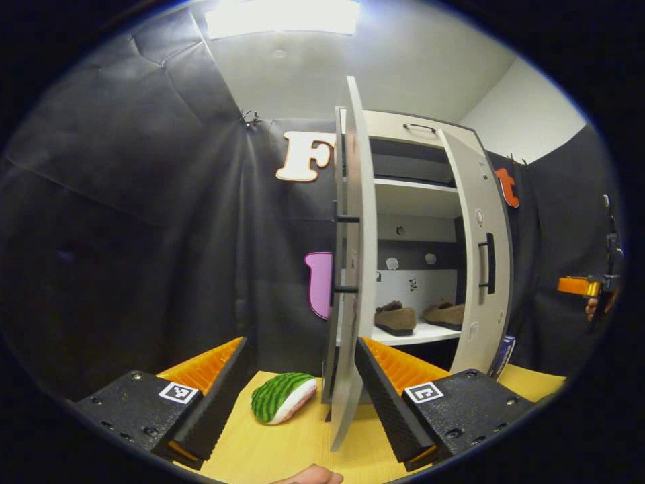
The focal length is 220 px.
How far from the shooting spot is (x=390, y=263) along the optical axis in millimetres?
711

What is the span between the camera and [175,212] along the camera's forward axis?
1.436 ft

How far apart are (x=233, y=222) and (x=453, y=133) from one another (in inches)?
33.68

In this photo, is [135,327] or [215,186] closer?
[135,327]

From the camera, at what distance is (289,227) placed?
0.811m

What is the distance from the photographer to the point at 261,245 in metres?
0.798

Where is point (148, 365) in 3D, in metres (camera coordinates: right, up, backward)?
(-0.376, -0.312, -0.277)

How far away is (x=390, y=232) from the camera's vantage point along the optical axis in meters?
0.728

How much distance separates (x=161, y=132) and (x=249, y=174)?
50.0 centimetres

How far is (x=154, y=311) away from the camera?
13.61 inches

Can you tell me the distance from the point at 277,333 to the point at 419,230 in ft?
2.272

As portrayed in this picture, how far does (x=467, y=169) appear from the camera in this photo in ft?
1.604

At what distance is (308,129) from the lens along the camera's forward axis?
0.882 meters

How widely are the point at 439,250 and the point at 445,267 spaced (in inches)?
3.07

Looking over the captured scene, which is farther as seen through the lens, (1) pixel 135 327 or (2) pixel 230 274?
(2) pixel 230 274

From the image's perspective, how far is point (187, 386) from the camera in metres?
0.059

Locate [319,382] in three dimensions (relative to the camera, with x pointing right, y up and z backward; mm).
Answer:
(3, -604, -656)

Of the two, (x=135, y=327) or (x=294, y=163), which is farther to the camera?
(x=294, y=163)

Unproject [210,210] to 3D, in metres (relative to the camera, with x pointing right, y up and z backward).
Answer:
(-0.355, 0.119, -0.614)

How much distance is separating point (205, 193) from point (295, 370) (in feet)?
2.730

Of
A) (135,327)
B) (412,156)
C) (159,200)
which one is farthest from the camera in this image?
(412,156)

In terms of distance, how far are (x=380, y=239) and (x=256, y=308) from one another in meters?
0.547

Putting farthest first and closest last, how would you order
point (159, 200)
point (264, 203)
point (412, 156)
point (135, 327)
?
point (264, 203) > point (412, 156) > point (159, 200) > point (135, 327)
